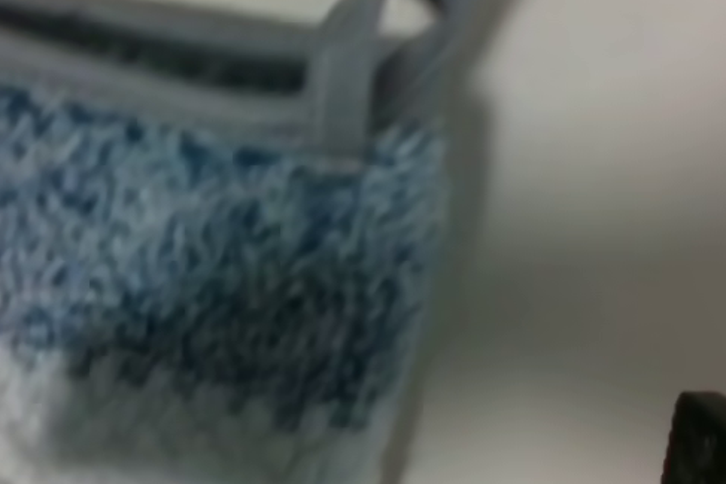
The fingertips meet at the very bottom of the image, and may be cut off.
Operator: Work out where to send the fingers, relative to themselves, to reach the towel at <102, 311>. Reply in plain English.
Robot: Move the gripper 2.9 centimetres left, 1.1 centimetres up and 2.2 centimetres forward.
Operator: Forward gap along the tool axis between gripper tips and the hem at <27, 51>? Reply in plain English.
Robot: I'd say 2.6 centimetres.
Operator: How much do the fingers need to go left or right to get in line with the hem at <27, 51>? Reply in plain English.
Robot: That's 3.6 centimetres left.
